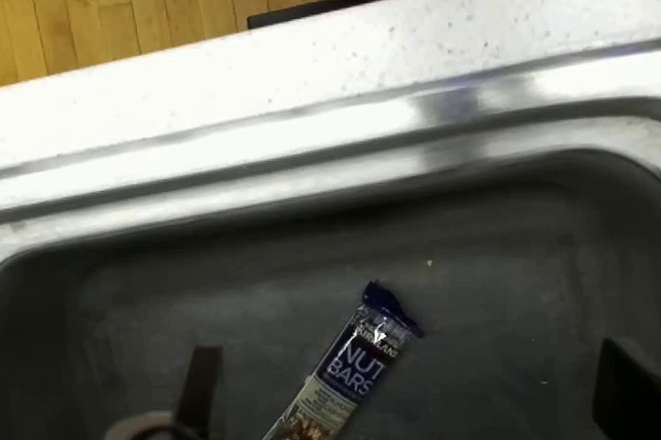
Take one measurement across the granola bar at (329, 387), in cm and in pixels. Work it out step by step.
Real size ≈ 3.7 cm
Opposite edges: (310, 374), (357, 407)
Size in the image = √((357 − 310)² + (407 − 374)²) = 57 px
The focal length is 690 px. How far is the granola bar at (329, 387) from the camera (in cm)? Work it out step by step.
Distance from the camera = focal length × real size ÷ size in the image = 690 × 3.7 ÷ 57 = 44.8 cm
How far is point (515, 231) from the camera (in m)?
0.425
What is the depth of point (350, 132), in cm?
31.0
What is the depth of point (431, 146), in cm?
31.0
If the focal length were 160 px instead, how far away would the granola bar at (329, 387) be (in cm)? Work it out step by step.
Distance from the camera = focal length × real size ÷ size in the image = 160 × 3.7 ÷ 57 = 10.4 cm
